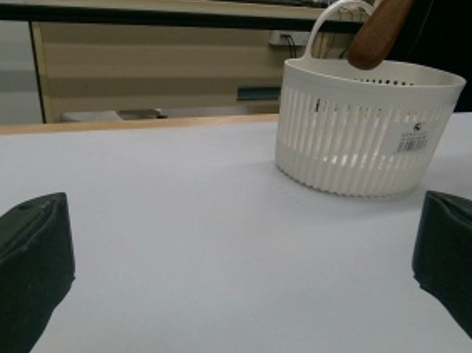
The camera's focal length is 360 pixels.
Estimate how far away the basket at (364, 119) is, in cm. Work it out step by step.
Actual span ≈ 13.6 cm
Opposite edges: (279, 111), (437, 140)
Apparent span = √((437 − 279)² + (140 − 111)²) = 161 px
Depth = focal length × actual span / apparent span = 360 × 13.6 / 161 = 30.4 cm
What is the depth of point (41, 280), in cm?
7.5
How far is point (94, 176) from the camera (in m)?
0.328
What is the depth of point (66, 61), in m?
1.311
